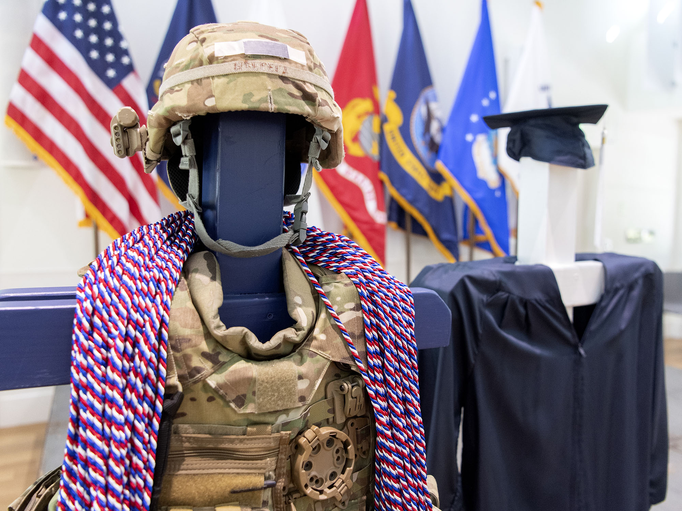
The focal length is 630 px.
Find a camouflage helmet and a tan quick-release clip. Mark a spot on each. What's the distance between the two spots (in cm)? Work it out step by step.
Camouflage helmet: at (232, 88), depth ≈ 74.9 cm
Tan quick-release clip: at (324, 464), depth ≈ 79.6 cm
Gap in the image plane ≈ 47.4 cm
Depth gap = 79.6 - 74.9 = 4.7 cm
Total distance = sqrt(gap in the image plane^2 + depth gap^2) = sqrt(47.4^2 + 4.7^2) = 47.6 cm
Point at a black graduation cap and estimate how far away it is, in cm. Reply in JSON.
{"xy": [549, 133], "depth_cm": 136.5}
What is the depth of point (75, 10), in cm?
200.8
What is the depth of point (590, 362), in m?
1.39
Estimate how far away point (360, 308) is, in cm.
85.3
